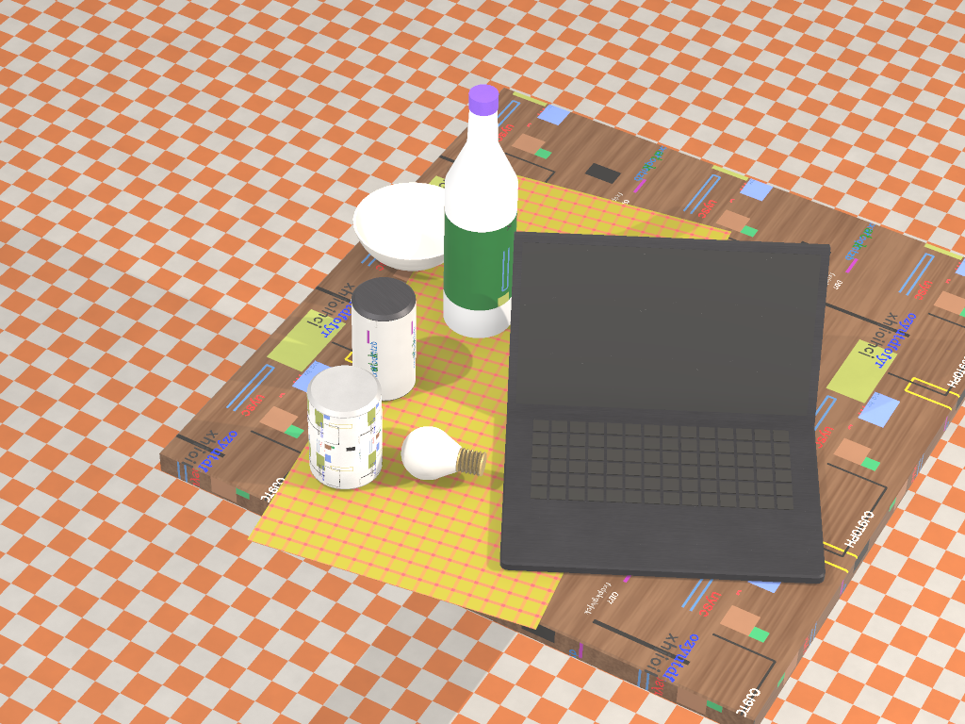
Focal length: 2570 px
Input: depth from camera for the bowl at (403, 225)
Output: Estimated at 2.88m.
Input: Figure out the depth difference between the spot at (332, 689) and the closer spot at (561, 570)
Output: Around 0.68m deeper.
Input: Do you think the spot at (294, 187) or the spot at (531, 281) is closer to the camera?
Output: That would be the spot at (531, 281).
Input: Range to the spot at (605, 446)?
Output: Estimated at 2.63m.
Input: distance camera the bulb at (438, 455)
Output: 2.57m.
Input: What's the as-the-crow-flies distance from the bowl at (403, 225) to the can at (345, 427)?
Output: That's roughly 0.42m.
Input: Tell me how far into the scene the laptop at (664, 407) sits, measured from the camera.
Output: Depth: 2.65m.
Input: Estimate the true distance between the bulb at (438, 455) and the spot at (531, 281).
Output: I'd say 0.20m.
